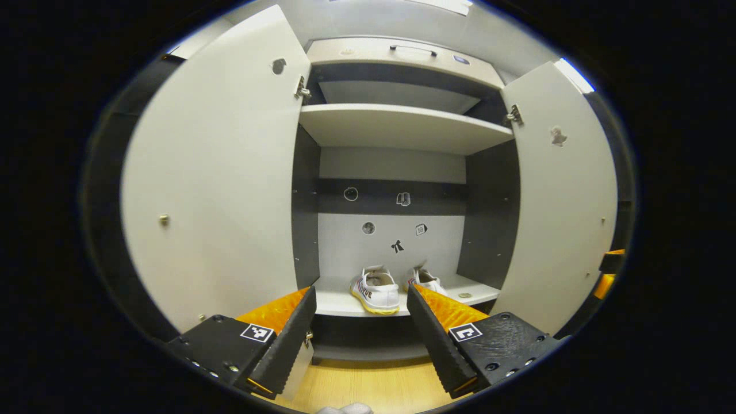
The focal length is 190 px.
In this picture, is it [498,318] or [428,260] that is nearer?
[498,318]

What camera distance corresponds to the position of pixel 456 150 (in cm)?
49.7

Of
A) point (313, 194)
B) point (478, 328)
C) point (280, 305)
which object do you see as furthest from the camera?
point (313, 194)

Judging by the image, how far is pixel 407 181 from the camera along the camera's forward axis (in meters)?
0.573

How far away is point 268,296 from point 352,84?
21.74 inches

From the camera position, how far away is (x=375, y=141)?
1.618 feet

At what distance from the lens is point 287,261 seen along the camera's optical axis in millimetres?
278

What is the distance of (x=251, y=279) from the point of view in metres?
0.170

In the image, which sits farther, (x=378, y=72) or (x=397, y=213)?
(x=397, y=213)

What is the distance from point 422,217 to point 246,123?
0.550m

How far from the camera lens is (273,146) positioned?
217mm

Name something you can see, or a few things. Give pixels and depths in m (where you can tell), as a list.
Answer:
- bottom shelf (336, 302): 0.359 m
- wooden floor (368, 385)
- open cabinet (402, 123): 0.355 m

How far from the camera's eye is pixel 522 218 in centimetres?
29.3

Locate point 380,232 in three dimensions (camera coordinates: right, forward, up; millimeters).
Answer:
(42, 581, -84)

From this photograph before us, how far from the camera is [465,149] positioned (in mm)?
473

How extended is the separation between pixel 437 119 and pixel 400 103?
250 millimetres

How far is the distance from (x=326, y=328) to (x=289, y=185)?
519mm

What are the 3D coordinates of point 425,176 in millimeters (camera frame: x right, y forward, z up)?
(192, 573, 119)
